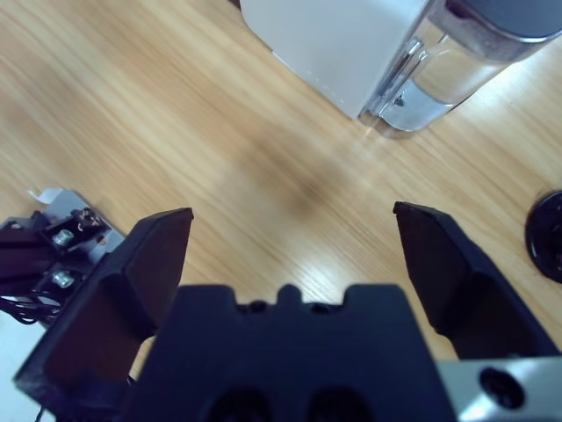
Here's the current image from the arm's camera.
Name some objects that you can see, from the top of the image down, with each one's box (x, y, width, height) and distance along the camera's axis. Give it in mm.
- white coffee machine: [241, 0, 321, 131], 205 mm
- black round object: [525, 191, 37, 92], 294 mm

